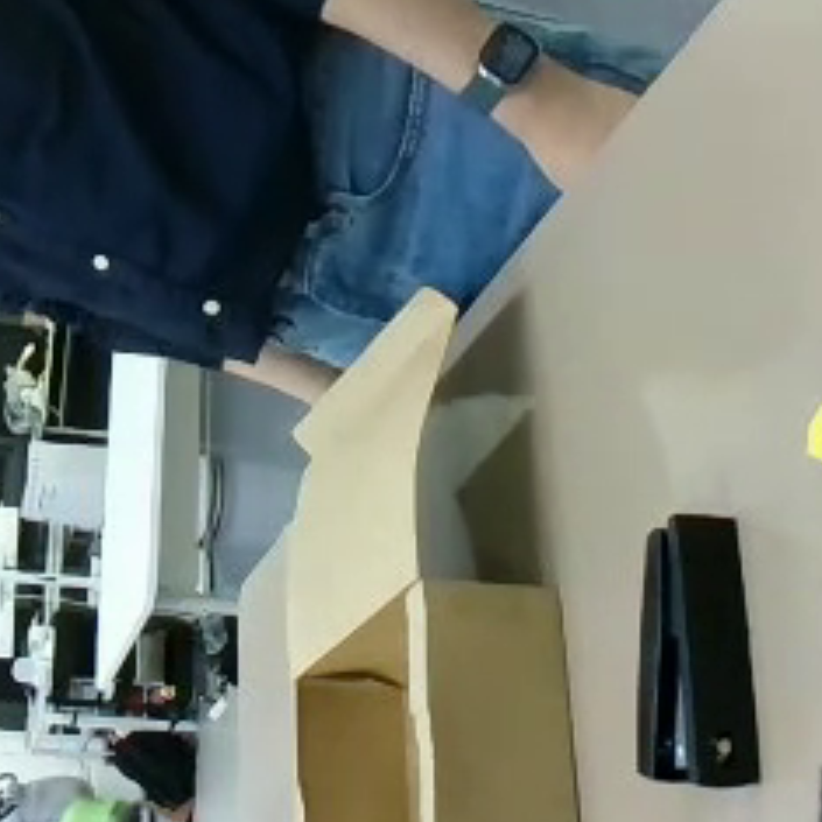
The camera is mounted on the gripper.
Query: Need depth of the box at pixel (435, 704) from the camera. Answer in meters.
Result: Roughly 0.64 m.
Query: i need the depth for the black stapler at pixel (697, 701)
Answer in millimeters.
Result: Roughly 521 mm.
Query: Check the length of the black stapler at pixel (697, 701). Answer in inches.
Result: Roughly 5 in.
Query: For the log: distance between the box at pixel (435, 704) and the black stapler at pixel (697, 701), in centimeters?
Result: Roughly 17 cm.
